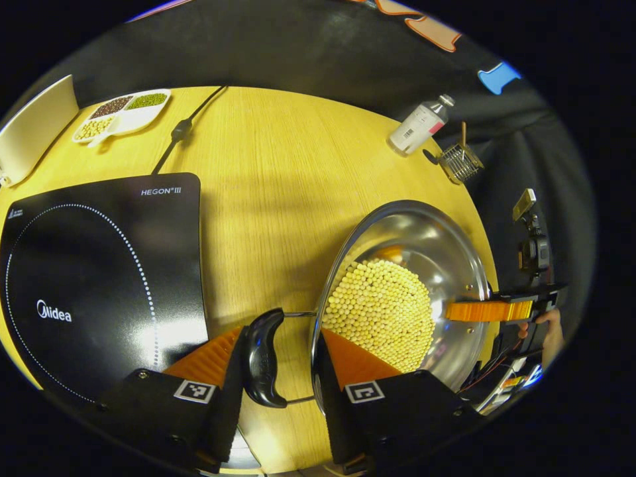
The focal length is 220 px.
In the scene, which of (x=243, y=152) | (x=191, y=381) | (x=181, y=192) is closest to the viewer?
(x=191, y=381)

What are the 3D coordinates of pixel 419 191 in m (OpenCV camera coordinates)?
(0.182, -0.094, 0.338)

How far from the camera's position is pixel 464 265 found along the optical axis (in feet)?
0.73

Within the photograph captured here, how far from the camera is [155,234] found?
0.381 ft

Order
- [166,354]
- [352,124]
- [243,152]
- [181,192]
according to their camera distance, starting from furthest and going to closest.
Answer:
[352,124] → [243,152] → [181,192] → [166,354]

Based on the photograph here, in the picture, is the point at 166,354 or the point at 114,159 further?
the point at 114,159

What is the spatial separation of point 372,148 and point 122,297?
40.0cm

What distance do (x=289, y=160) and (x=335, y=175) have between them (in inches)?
2.48

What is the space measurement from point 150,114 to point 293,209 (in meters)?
0.27

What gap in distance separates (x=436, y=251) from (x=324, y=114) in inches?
12.22

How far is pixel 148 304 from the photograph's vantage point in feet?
0.32

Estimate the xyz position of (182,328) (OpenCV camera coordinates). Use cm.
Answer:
(-8.3, 6.6, 10.3)

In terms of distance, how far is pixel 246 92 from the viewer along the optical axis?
0.28 metres

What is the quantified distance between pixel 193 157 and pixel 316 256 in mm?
191

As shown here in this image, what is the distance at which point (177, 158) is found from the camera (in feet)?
0.62

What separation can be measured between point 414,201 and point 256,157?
185 mm

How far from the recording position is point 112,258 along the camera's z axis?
96mm

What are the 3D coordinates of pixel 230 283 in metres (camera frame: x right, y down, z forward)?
(-0.075, 0.045, 0.169)

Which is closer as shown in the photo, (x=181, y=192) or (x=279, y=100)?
(x=181, y=192)

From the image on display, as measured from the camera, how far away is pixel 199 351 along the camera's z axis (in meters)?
0.09

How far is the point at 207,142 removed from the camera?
0.21 meters

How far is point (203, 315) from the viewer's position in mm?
113
